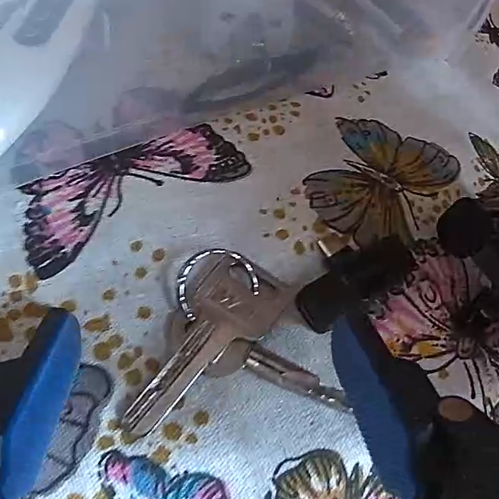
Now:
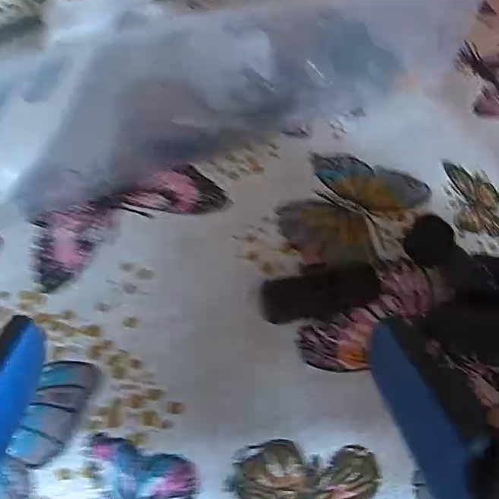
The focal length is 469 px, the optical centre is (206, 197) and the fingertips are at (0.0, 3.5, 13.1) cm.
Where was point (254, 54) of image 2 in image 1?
out of view
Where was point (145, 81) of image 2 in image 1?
[153, 22]
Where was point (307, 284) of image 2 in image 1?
[340, 267]
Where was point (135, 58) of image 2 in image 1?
out of view
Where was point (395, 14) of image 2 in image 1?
out of view
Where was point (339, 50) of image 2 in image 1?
[360, 4]
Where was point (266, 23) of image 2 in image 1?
out of view
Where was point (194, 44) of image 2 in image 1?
out of view
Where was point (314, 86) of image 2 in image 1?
[341, 40]
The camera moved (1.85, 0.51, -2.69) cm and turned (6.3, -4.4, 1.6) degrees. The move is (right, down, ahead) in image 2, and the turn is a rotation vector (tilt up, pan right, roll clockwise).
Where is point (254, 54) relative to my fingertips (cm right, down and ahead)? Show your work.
In image 1: out of view, so can't triangulate
Depth by eye ≈ 16.2 cm
Right of the camera ≈ 1.7 cm
Down from the camera ≈ -5.1 cm
From the fingertips = (right, down, depth) - fingertips = (1.7, -5.1, 16.2) - (0.0, 3.5, 13.1) = (1.7, -8.6, 3.1) cm
Is that point where the fingertips would close? no
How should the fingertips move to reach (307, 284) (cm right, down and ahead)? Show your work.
In image 1: (340, 267)
Lens distortion: small
Without the rotation = (340, 267) rotated by (-6.3, 4.4, -1.6) degrees = (386, 319)
Disparity in x = 386 - 307 = 79 px
Pixels from centre = 386 - 206 = 180 px
Depth = (focal length * move right - pixels from centre * move ahead) / disparity = (469 * 1.85 - 180 * (-2.69)) / 79 = (867.65 - (-484.2)) / 79 = 1351.85 / 79 = 17.1 cm
Right of the camera = (x - centre x) * depth / focal length = (307 - 206) * 17.1 / 469 = 3.7 cm
Down from the camera = (y - centre y) * depth / focal length = (284 - 197) * 17.1 / 469 = 3.2 cm
From the fingertips = (right, down, depth) - fingertips = (3.7, 3.2, 17.1) - (0.0, 3.5, 13.1) = (3.7, -0.3, 4.0) cm
Is that point where the fingertips would close? no
